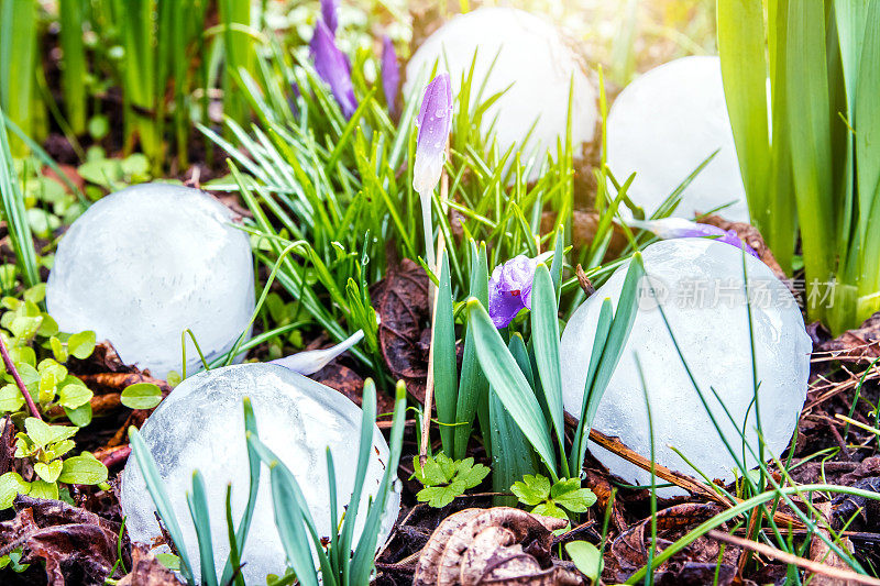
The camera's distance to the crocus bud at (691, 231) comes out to 399 mm.
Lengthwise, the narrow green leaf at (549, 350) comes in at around 66 mm.
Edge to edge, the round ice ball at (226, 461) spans 81 mm.
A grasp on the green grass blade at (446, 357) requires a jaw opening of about 7 mm.
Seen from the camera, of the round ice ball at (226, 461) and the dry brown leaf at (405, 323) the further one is the dry brown leaf.
